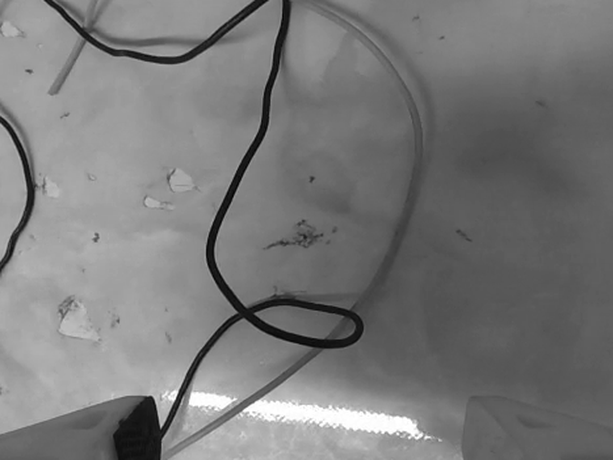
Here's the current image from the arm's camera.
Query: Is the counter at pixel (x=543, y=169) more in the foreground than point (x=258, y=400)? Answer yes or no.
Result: Yes
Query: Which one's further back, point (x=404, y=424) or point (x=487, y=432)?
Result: point (x=404, y=424)
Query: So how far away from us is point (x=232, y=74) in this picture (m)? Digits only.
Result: 0.139
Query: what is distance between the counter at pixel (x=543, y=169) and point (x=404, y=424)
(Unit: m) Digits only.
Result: 0.068
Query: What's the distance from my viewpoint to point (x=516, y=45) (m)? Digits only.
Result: 0.115
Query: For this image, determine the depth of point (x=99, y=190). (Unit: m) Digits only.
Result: 0.155
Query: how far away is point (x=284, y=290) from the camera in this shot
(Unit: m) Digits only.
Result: 0.135
